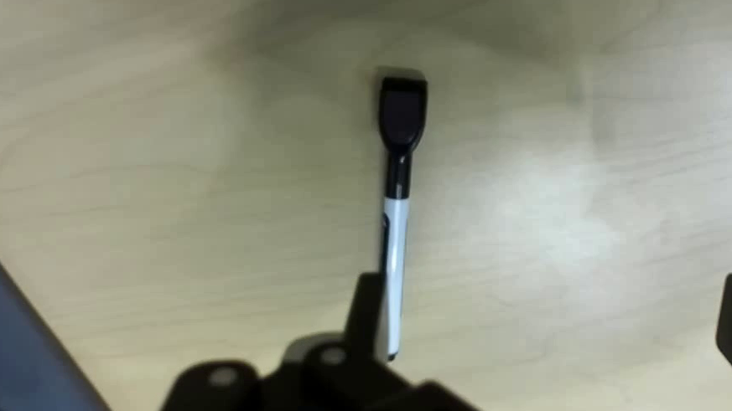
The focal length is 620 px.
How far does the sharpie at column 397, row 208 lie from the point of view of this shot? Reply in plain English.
The sharpie at column 397, row 208 sits 24.9 centimeters from the camera.

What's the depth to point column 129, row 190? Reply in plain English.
From the lens, point column 129, row 190 is about 27.0 centimeters away.

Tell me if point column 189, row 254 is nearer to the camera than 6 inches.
No

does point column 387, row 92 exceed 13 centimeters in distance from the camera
Yes

